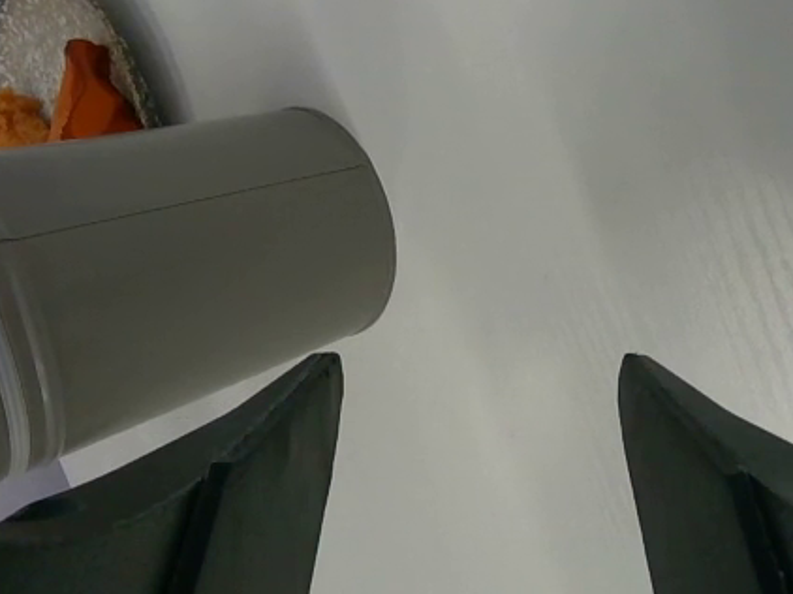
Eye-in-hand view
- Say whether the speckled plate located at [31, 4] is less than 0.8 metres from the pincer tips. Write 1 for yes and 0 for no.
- 1
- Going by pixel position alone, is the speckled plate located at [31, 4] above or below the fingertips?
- above
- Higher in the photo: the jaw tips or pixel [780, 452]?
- the jaw tips
